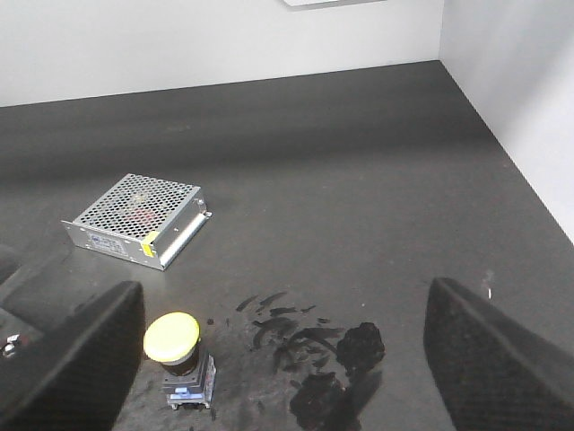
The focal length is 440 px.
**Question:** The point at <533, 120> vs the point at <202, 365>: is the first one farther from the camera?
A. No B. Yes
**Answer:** B

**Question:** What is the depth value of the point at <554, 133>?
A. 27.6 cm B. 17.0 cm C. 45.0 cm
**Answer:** C

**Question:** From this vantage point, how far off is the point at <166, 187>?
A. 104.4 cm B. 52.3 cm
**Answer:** B

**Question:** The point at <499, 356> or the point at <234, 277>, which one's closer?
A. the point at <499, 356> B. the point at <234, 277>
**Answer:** A

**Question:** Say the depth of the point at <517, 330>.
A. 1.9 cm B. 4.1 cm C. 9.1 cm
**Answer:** C

